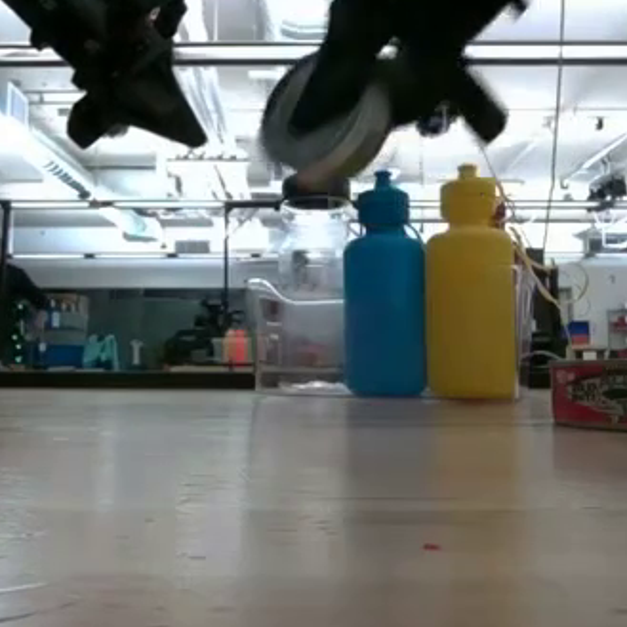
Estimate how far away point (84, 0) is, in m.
0.45
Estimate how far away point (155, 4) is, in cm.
39.9
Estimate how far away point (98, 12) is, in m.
0.45
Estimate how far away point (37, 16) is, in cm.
44.9
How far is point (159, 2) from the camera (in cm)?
40.1
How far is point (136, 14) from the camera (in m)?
0.39
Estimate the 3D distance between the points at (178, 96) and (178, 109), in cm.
1.1
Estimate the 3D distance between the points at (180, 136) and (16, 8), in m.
0.15
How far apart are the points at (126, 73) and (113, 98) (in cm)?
4.7
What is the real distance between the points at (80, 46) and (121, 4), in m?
0.07
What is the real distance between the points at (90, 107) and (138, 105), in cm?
8.2
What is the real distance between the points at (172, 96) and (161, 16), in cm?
7.4
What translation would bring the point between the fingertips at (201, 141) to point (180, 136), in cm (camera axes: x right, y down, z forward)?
-1.5, -0.2, -0.9
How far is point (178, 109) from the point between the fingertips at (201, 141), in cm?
3.1
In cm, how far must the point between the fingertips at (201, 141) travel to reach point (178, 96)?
3.9
